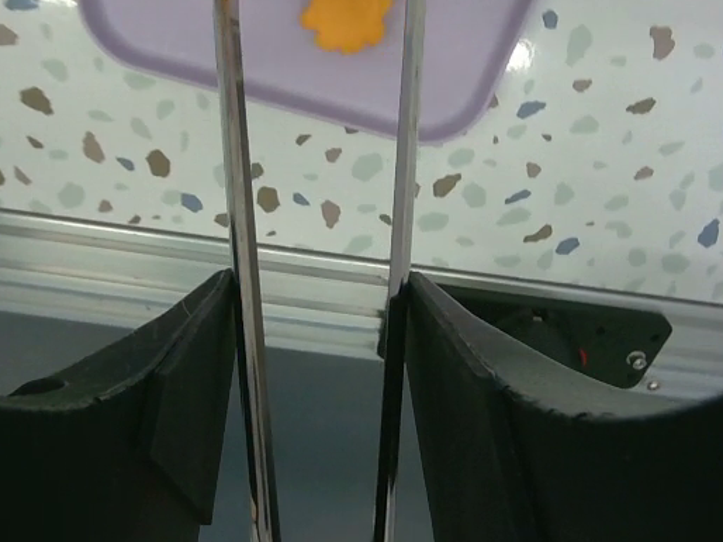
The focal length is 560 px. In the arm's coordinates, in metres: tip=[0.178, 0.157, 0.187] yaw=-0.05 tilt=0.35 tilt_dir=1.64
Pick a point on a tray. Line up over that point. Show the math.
Tray: pixel (175, 13)
Spot straight below the gripper: (336, 83)
Gap right in the image ≈ -0.085 m
Gap up in the image ≈ 0.038 m
Image right, in the arm's axes = (cos(yaw), sin(yaw)) = (cos(-0.05), sin(-0.05)) = (0.999, -0.050)
Image up, in the arm's axes = (-sin(yaw), cos(yaw)) = (0.050, 0.999)
Move = gap right · image right + gap up · image up = -0.085 · (0.999, -0.050) + 0.038 · (0.050, 0.999) = (-0.083, 0.042) m
New position = tip + move = (0.178, 0.157) + (-0.083, 0.042) = (0.095, 0.199) m
Length of the move = √((-0.083)² + 0.042²) = 0.093 m
Lined up already (within 0.02 m)? 0.093 ≥ 0.02, so no
